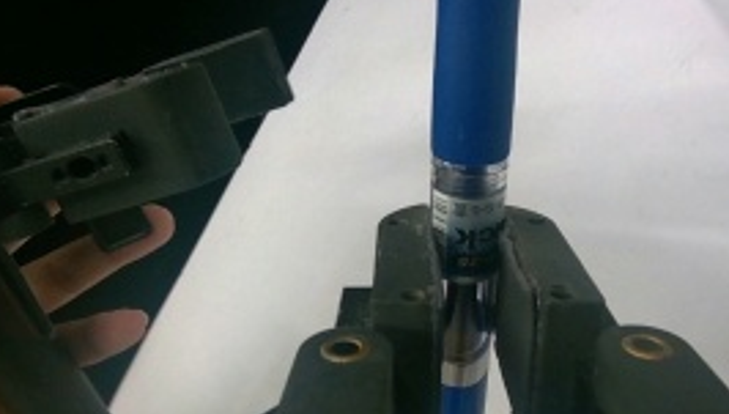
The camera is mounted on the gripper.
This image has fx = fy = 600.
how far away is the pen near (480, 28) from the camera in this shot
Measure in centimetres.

7.4 cm.

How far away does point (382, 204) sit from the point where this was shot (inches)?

12.4 in.

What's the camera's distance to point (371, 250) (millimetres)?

302 mm.

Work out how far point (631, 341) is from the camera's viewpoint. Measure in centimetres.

6.8 cm.

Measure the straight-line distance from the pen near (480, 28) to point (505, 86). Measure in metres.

0.009 m.

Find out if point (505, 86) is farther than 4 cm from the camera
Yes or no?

Yes.

